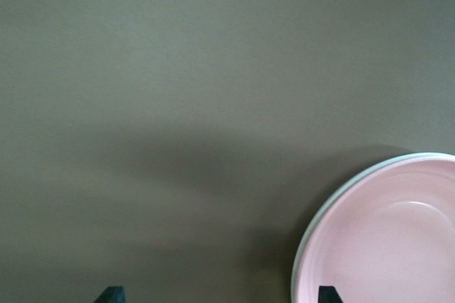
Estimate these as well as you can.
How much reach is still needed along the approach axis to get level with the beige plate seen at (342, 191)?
8.1 cm

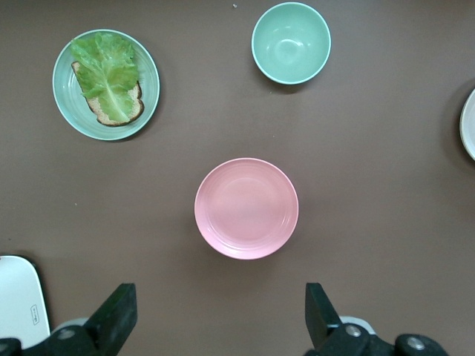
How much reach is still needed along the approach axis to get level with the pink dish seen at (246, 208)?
40.2 cm

